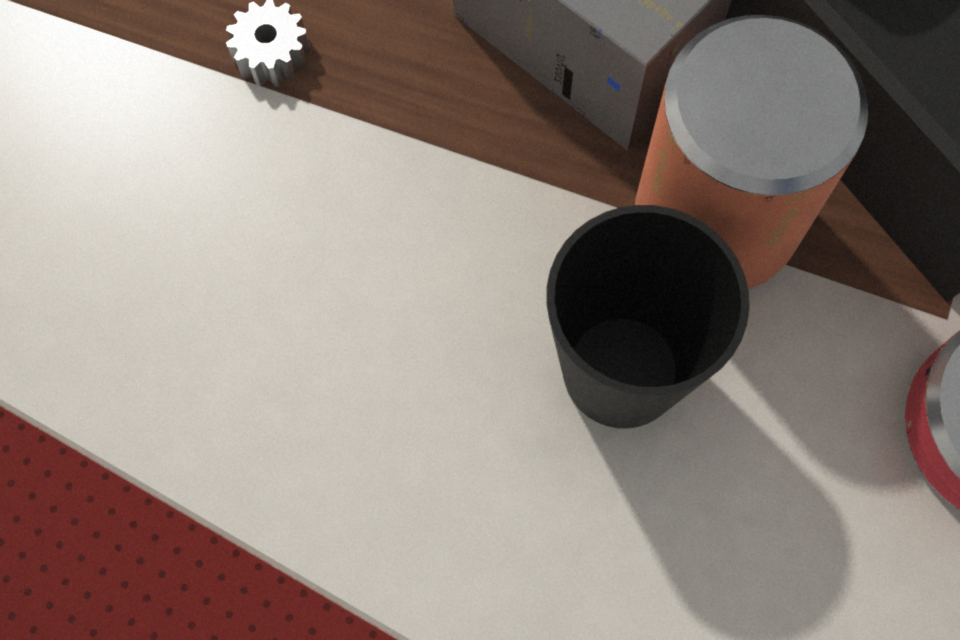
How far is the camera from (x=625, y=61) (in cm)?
48.9

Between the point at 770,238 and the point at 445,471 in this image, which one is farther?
the point at 445,471

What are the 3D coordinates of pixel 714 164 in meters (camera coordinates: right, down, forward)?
(0.083, -0.055, 0.427)

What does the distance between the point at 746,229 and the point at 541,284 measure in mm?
106

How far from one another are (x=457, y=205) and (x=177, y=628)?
2.561 ft

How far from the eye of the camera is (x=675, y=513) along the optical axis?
19.55 inches

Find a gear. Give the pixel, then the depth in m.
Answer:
[268,43], 0.552 m

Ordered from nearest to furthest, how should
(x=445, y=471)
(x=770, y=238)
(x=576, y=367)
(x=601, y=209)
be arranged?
(x=576, y=367) → (x=770, y=238) → (x=445, y=471) → (x=601, y=209)

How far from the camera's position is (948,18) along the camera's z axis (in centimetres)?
56.7

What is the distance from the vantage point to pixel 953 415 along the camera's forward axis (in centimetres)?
47.2

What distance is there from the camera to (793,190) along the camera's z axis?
426mm

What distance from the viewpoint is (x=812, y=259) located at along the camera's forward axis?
0.532 meters

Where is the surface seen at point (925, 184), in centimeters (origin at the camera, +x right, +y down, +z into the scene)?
(18.1, -5.5, 48.7)

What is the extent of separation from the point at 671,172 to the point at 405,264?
137 millimetres

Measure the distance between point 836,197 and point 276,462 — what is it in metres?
0.275

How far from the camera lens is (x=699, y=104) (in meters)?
0.434

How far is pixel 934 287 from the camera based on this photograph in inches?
20.71
